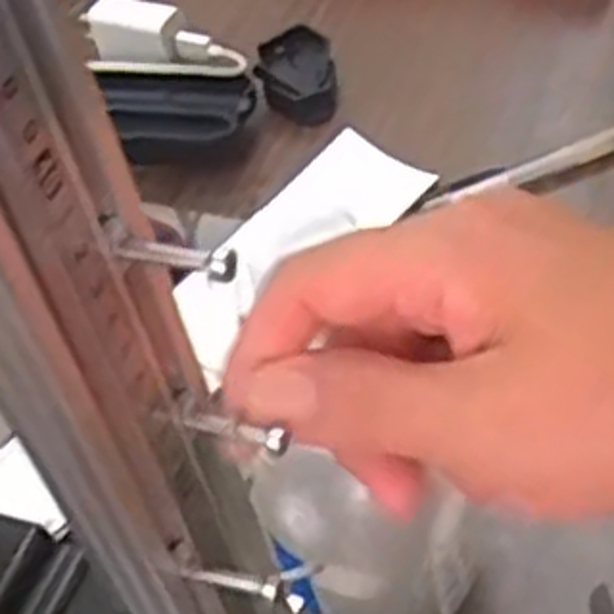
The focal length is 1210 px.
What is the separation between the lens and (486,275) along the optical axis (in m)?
0.263

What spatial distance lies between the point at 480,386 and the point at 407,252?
3.3 cm

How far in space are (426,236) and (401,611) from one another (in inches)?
7.02

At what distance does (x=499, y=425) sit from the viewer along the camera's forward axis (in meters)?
0.261

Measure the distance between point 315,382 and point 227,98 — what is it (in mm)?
354

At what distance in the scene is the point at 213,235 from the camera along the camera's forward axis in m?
0.580

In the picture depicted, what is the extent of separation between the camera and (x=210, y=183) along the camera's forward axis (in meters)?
0.603

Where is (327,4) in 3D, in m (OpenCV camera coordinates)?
(0.011, -0.171, 0.672)

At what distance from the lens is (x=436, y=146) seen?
23.34 inches

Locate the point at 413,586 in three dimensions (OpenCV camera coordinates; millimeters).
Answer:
(35, 89, 398)

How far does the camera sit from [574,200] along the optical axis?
1.836ft

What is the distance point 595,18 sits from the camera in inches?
24.76

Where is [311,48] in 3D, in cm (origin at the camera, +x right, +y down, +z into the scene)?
(0.2, -13.3, 61.3)

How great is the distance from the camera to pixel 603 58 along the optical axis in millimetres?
594

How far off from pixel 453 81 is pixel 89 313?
40.3 centimetres

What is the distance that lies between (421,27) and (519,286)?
15.47 inches

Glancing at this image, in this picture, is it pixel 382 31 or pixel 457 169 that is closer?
pixel 457 169

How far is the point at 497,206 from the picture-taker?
0.270 metres

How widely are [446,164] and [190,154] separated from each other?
0.128 m
